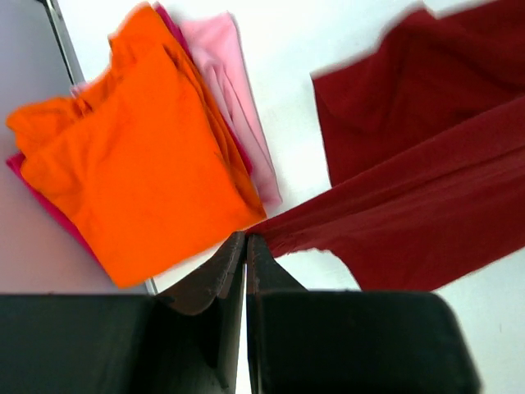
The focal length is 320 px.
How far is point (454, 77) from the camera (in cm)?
26.4
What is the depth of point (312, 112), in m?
0.32
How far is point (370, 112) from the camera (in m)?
0.29
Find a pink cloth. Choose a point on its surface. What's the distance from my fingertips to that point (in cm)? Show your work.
Where the fingertips would meet: pixel (247, 238), depth ≈ 14.9 cm
Pink cloth: pixel (212, 38), depth ≈ 32.8 cm
Forward = object depth - fingertip depth = 32.8 - 14.9 = 17.9 cm
Right of the fingertips ≈ -4.3 cm
Down from the fingertips ≈ -18.5 cm
Distance = √(forward² + right² + down²) = √(17.9² + (-4.3)² + (-18.5)²) = 26.1 cm
